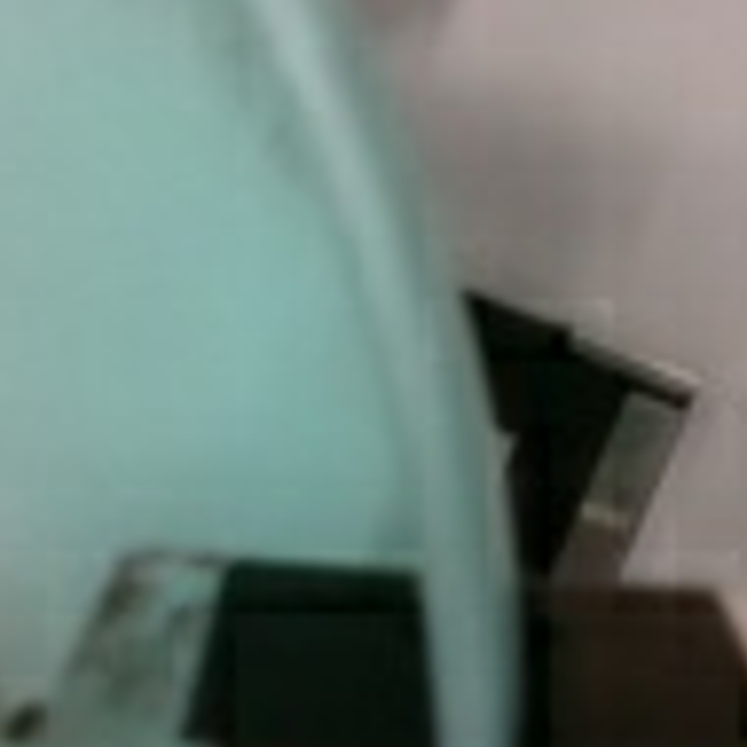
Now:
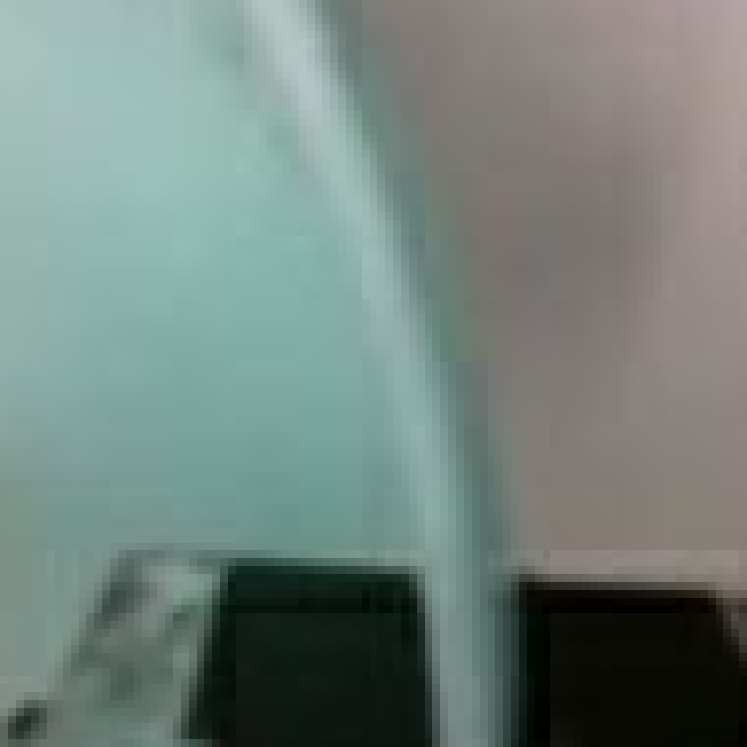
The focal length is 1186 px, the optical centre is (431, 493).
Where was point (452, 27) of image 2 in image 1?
out of view
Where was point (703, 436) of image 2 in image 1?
out of view
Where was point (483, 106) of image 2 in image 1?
out of view
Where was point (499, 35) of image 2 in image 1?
out of view
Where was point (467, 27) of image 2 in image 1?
out of view
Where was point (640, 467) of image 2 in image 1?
out of view
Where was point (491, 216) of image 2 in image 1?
out of view
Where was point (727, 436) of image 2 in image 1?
out of view
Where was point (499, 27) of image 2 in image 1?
out of view
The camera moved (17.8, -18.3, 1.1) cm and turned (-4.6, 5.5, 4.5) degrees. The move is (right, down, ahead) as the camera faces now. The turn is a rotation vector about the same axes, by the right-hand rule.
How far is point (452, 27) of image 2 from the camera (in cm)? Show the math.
Match in image 1: out of view, so can't triangulate
Estimated depth ≈ 20.4 cm
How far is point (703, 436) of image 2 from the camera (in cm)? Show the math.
Match in image 1: out of view, so can't triangulate
Estimated depth ≈ 21.8 cm
